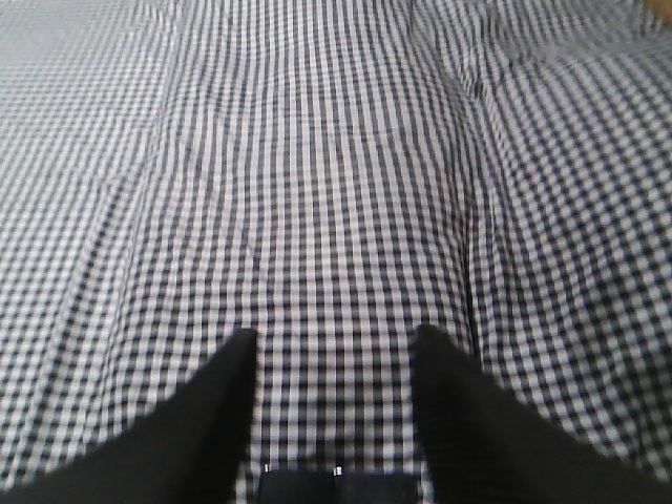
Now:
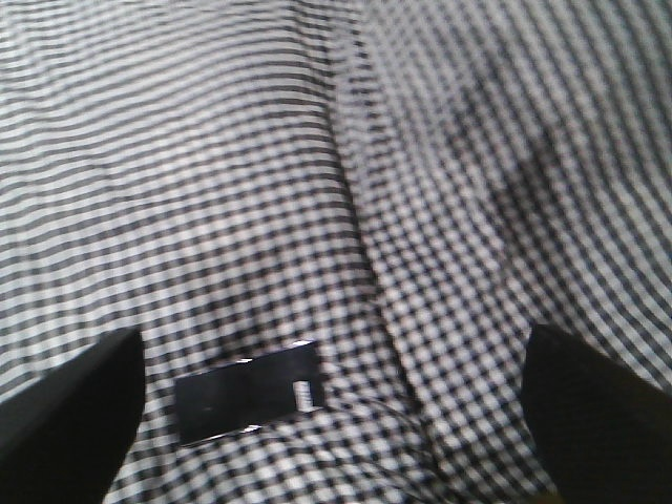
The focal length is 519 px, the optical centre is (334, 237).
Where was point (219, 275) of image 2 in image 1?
[335, 374]
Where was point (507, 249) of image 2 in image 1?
[639, 435]
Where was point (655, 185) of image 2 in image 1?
out of view
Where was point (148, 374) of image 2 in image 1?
[251, 452]
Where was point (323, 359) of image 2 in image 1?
[419, 496]
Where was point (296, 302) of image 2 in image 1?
[402, 425]
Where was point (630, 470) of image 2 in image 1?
on the gripper
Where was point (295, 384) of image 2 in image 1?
out of view
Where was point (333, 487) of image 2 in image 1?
out of view
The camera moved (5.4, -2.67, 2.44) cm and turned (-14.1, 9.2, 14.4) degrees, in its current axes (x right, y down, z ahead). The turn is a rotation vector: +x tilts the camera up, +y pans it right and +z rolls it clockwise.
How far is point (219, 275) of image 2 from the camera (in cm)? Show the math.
In image 1: (335, 374)
Lens distortion: small
With the camera's turn undone = (335, 374) rotated by (14.1, -9.2, -14.4) degrees = (270, 251)
Disparity in x = 270 − 219 = 51 px
Pixels from centre = 270 − 334 = -64 px
Depth = (focal length × move right − pixels from centre × move ahead) ÷ disparity = (519 × 5.4 − (-64) × 2.44) ÷ 51 = (2802.6 − (-156.16)) ÷ 51 = 2958.76 ÷ 51 = 58.0 cm
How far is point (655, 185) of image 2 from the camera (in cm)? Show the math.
In image 1: out of view, so can't triangulate
Depth ≈ 60.5 cm
